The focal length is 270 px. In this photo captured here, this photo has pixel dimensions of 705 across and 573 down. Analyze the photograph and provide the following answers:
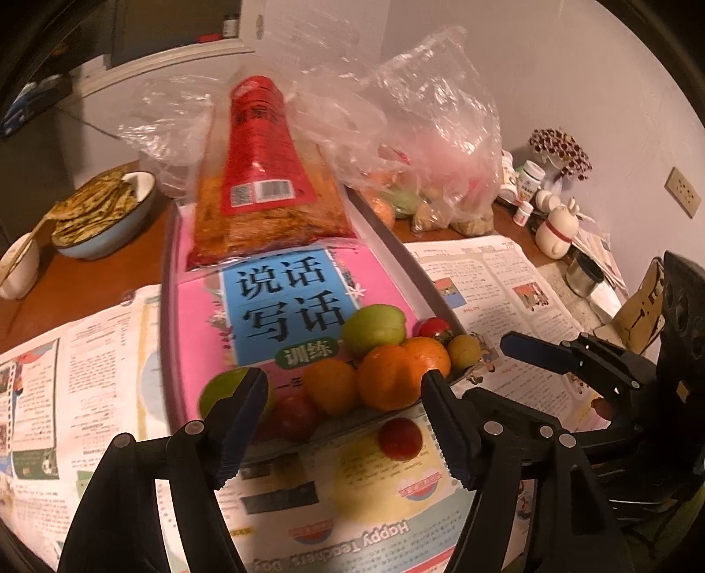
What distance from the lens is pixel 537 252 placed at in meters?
0.392

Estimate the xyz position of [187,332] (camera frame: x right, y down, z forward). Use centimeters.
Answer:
(-13.4, 2.6, 20.0)

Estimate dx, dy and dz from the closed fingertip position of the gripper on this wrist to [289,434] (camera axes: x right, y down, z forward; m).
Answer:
(-0.034, 0.044, 0.016)

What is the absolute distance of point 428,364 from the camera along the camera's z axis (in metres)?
0.175

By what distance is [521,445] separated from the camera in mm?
67

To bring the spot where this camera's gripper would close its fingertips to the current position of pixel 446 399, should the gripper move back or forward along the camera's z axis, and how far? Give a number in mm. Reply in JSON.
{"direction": "back", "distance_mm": 39}

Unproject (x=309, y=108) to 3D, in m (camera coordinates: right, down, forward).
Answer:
(-0.040, -0.208, 0.237)

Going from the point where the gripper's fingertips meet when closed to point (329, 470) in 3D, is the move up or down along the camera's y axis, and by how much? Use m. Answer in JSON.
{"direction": "down", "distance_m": 0.082}

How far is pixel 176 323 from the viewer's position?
201 millimetres

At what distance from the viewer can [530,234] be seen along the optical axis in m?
0.428

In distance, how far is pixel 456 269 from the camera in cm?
31.6

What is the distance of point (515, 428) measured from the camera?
0.320 ft

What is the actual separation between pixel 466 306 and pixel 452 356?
11.2cm

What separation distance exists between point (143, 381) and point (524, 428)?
26.2 cm

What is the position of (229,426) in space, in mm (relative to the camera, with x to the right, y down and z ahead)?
(-38, 40, 75)

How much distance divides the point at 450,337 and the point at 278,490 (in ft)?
0.559

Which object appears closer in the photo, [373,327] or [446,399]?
[446,399]

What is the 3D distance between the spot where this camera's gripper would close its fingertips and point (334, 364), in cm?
4.4

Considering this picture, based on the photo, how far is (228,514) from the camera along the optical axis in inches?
5.04

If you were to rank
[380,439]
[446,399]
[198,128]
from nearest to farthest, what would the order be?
[446,399]
[380,439]
[198,128]

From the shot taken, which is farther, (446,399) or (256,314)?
(256,314)

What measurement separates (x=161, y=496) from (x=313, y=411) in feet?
0.449

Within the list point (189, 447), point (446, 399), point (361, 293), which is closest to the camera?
point (189, 447)

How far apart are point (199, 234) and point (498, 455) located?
287 millimetres

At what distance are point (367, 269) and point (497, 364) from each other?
165mm

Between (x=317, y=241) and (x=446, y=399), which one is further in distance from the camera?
(x=317, y=241)

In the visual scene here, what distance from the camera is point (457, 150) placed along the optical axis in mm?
247
